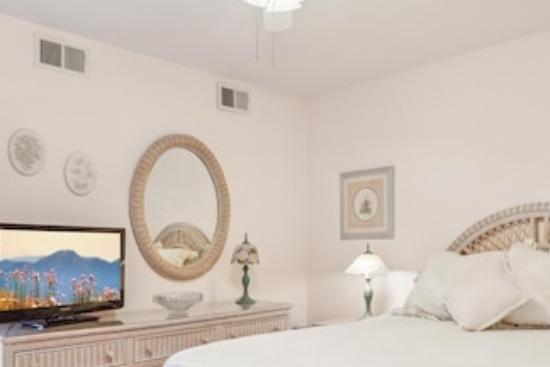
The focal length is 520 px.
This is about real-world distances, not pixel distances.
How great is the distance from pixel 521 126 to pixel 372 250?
1505mm

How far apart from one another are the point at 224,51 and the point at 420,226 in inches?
74.7

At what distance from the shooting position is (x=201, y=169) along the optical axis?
4159mm

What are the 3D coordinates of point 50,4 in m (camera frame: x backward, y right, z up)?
(-3.24, -1.22, 0.97)

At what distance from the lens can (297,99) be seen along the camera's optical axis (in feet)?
16.1

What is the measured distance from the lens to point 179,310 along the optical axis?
3.45 meters

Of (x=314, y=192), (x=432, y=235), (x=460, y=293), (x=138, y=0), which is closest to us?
(x=460, y=293)

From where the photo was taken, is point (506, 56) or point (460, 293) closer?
point (460, 293)

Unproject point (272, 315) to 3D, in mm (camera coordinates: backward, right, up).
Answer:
(-3746, -12, -970)

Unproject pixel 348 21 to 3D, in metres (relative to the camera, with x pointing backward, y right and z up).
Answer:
(-3.23, 0.46, 0.96)

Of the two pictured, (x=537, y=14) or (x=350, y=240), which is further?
(x=350, y=240)

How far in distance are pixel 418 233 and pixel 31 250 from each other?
8.42ft

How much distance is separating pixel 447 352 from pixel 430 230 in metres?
1.91

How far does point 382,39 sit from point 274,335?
6.98 ft

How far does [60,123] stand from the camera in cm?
356

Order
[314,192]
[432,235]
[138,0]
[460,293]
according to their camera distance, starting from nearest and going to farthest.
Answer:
[460,293], [138,0], [432,235], [314,192]

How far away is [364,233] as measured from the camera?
13.9ft

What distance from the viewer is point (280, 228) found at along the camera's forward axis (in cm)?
462

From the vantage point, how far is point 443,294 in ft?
9.42

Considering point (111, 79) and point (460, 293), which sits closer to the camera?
point (460, 293)

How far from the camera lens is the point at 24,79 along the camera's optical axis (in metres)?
3.45

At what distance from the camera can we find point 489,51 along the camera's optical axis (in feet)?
11.7

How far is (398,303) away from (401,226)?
1.99ft
